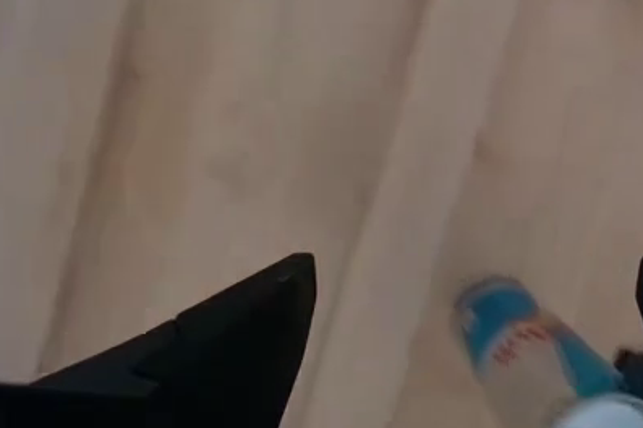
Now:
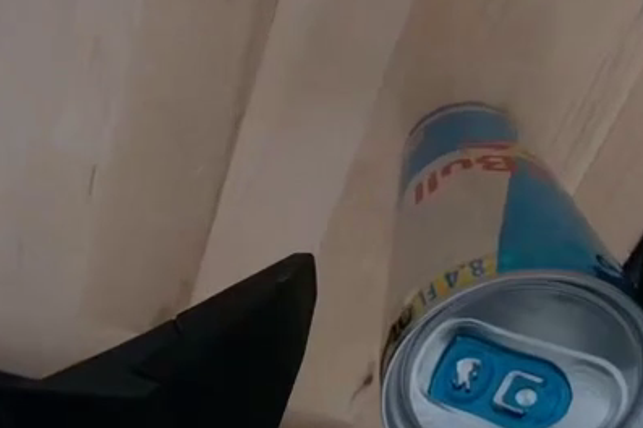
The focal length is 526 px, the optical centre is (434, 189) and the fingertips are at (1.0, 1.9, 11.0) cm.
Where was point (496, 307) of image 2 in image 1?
[580, 419]
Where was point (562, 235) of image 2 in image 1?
[599, 372]
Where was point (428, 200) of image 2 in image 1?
[512, 363]
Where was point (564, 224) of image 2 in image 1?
[596, 365]
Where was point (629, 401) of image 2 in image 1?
out of view
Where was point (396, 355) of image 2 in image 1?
out of view
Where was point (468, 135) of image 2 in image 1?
[509, 312]
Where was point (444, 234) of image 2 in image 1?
[538, 385]
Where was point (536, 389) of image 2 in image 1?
out of view
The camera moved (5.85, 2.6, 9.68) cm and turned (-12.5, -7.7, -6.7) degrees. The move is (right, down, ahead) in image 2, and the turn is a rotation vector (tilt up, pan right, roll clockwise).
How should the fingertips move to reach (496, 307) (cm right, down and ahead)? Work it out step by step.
Match in image 1: (580, 419)
Lens distortion: small
With the camera's turn undone = (580, 419) rotated by (12.5, 7.7, 6.7) degrees = (625, 318)
Disparity in x = 625 - 496 = 129 px
Pixels from centre = 625 - 434 = 191 px
Depth = (focal length * move right - pixels from centre * move ahead) / disparity = (526 * 5.85 - 191 * 9.68) / 129 = (3077.1 - 1848.88) / 129 = 1228.22 / 129 = 9.5 cm
Right of the camera = (x - centre x) * depth / focal length = (496 - 434) * 9.5 / 526 = 1.1 cm
Down from the camera = (y - centre y) * depth / focal length = (307 - 189) * 9.5 / 526 = 2.1 cm
From the fingertips = (right, down, depth) - fingertips = (1.1, 2.1, 9.5) - (1.0, 1.9, 11.0) = (0.1, 0.2, -1.5) cm
If I closed now, would that point be between the fingertips? yes
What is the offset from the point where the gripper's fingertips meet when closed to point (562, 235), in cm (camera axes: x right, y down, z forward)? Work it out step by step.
Match in image 1: (599, 372)
Lens distortion: small
With the camera's turn undone = (599, 372) rotated by (12.5, 7.7, 6.7) degrees = (653, 278)
Disparity in x = 653 - 562 = 91 px
Pixels from centre = 653 - 434 = 219 px
Depth = (focal length * move right - pixels from centre * move ahead) / disparity = (526 * 5.85 - 219 * 9.68) / 91 = (3077.1 - 2119.92) / 91 = 957.18 / 91 = 10.5 cm
Right of the camera = (x - centre x) * depth / focal length = (562 - 434) * 10.5 / 526 = 2.6 cm
Down from the camera = (y - centre y) * depth / focal length = (235 - 189) * 10.5 / 526 = 0.9 cm
From the fingertips = (right, down, depth) - fingertips = (2.6, 0.9, 10.5) - (1.0, 1.9, 11.0) = (1.6, -1.0, -0.5) cm
If I closed now, would that point be between the fingertips? maybe
